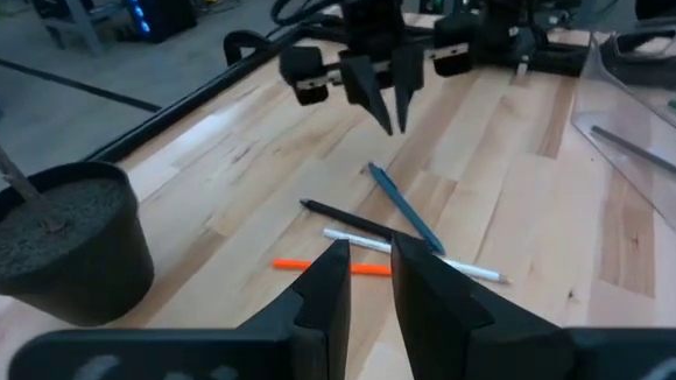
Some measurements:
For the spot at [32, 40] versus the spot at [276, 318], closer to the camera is the spot at [276, 318].
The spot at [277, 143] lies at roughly 49.4 centimeters from the camera.
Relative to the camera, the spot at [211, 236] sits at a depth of 38.3 centimeters.
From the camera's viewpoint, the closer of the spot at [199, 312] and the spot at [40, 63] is the spot at [199, 312].
